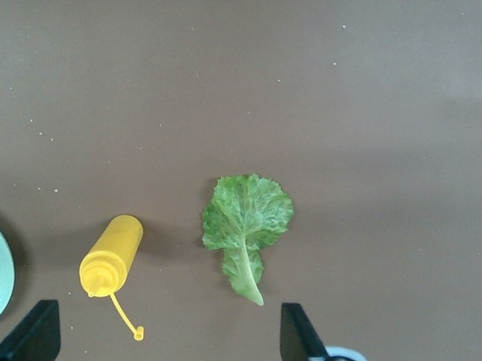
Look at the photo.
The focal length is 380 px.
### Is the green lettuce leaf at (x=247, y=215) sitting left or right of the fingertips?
Going by the photo, right.

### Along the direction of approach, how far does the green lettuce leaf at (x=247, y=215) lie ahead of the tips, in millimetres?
Something like 328 mm.

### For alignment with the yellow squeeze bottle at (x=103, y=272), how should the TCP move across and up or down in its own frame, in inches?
The gripper should go 3.1 in left and 2.3 in down.

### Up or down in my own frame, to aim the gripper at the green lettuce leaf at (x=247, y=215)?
To aim directly at the green lettuce leaf at (x=247, y=215), the end effector must shift, in its own frame, down.

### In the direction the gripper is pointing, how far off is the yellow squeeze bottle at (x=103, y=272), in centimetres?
Approximately 19.5 cm.

